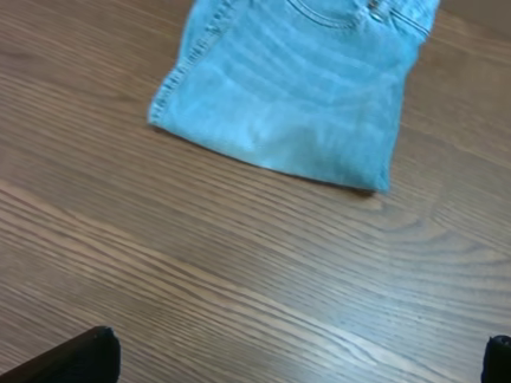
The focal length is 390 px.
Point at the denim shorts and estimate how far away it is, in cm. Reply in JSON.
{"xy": [280, 93], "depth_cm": 35.6}
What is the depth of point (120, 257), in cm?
32.2
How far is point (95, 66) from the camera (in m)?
0.372
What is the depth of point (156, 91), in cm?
37.1
